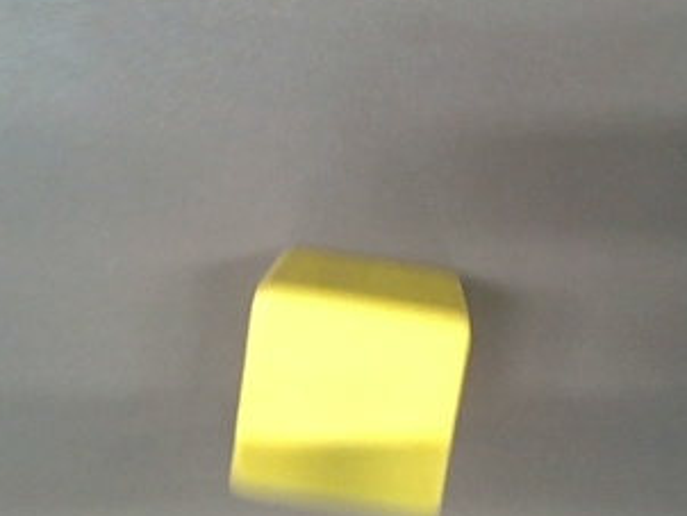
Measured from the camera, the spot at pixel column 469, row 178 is 23 centimetres away.
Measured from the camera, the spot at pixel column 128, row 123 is 24 centimetres away.
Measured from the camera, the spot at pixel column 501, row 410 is 25 centimetres away.
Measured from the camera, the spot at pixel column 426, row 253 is 24 centimetres away.
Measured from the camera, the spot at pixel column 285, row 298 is 19 centimetres away.
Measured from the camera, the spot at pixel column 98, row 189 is 24 centimetres away.
